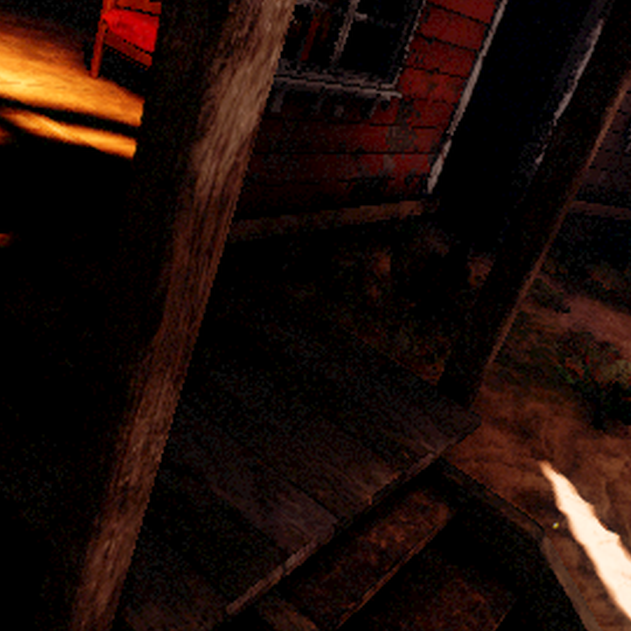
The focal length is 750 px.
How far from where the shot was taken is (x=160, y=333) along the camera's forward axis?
4.29ft

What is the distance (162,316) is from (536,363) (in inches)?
196

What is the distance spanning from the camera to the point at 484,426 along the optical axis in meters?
4.65

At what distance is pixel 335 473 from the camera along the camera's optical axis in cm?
261

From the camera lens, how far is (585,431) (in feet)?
16.7

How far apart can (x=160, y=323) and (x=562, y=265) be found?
25.4 feet

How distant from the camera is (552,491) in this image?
4.31 m

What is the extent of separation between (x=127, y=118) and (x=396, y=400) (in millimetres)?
3627

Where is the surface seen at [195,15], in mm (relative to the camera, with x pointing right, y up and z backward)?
(-176, 439, -1103)

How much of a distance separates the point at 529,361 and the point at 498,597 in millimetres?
3274

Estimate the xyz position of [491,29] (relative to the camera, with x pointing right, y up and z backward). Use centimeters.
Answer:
(141, 228, -595)

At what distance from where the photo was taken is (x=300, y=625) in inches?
81.9

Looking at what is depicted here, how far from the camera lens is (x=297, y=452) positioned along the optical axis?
265 centimetres

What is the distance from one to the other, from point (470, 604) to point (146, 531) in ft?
4.31

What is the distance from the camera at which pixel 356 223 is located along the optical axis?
5614mm

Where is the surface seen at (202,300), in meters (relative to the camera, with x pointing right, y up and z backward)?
(-0.20, 0.03, -1.36)

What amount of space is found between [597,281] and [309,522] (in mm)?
7166

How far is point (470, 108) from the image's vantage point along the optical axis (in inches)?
330
